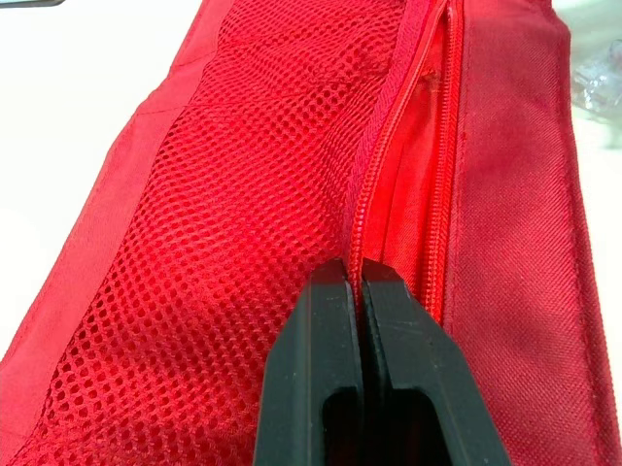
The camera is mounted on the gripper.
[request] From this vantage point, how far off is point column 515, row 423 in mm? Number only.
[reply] 82
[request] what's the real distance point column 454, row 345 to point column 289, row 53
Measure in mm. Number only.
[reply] 135
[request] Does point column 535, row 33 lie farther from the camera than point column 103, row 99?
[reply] No.
